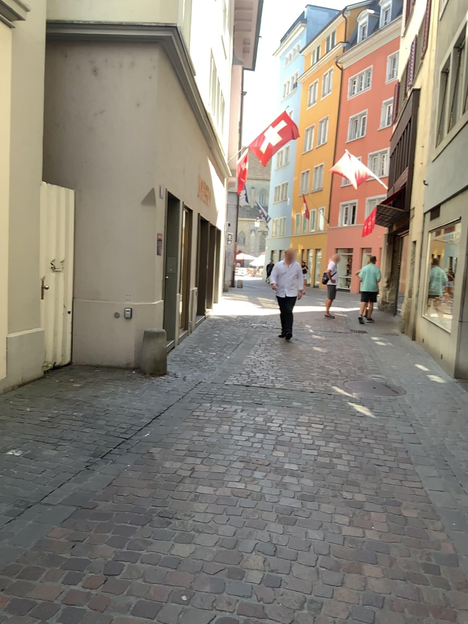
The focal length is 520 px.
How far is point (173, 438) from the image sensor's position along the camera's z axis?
4125 millimetres

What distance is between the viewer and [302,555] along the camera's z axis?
254 centimetres

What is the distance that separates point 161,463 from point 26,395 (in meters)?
1.97

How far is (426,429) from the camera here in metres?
4.80

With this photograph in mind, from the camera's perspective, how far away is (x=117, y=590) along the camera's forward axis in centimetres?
221

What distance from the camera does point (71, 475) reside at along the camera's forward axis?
335cm

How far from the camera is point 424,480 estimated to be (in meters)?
3.60

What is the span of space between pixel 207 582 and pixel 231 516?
0.60 m

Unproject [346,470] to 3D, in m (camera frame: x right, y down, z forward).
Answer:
(0.78, 1.12, 3.65)

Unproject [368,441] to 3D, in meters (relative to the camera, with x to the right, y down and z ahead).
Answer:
(1.10, 1.08, 4.32)

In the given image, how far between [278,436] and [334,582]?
77.1 inches

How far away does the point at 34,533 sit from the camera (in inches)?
104

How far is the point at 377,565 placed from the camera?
8.23 ft

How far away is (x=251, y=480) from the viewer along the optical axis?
3.38 m

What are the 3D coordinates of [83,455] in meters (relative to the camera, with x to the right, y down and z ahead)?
(-1.07, 1.03, 3.68)
